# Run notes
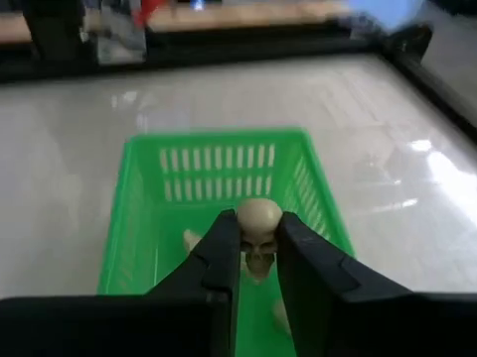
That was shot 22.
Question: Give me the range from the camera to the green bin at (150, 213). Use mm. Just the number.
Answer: 207

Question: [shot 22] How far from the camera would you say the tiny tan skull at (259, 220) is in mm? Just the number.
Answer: 96

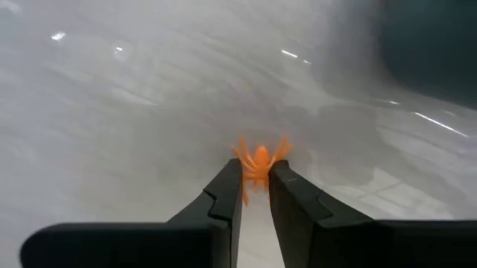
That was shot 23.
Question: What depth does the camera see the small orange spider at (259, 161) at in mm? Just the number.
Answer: 111

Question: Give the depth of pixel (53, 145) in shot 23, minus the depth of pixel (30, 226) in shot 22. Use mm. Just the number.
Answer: -102

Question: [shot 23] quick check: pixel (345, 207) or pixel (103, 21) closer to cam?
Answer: pixel (345, 207)

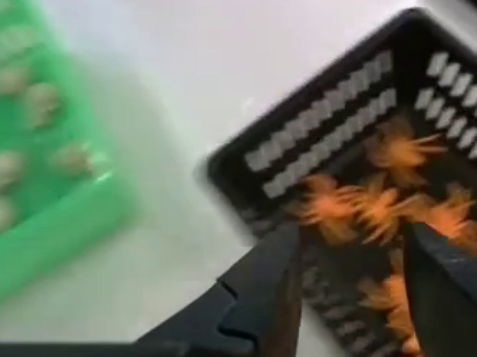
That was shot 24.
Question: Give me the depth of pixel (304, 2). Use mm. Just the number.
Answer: 268

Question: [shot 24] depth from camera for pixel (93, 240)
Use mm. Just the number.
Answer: 236

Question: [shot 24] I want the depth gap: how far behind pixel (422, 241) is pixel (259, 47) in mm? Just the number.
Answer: 173

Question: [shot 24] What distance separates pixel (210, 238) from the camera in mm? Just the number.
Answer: 227

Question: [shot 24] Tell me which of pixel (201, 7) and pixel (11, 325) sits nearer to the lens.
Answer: pixel (11, 325)

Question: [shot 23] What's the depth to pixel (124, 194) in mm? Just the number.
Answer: 120

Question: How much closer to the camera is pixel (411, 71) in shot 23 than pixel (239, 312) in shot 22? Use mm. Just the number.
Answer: 79

